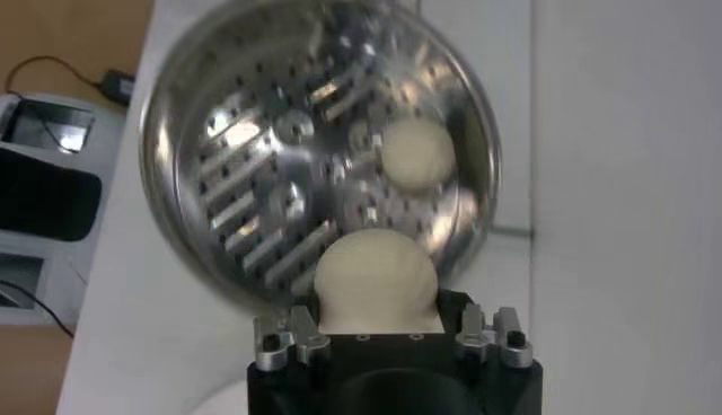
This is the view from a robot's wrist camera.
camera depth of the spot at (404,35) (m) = 0.35
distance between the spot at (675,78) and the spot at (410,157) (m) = 0.30
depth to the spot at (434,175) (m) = 0.35
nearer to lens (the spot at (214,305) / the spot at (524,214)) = spot at (214,305)
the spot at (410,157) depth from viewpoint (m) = 0.35
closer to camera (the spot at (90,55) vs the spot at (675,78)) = spot at (675,78)
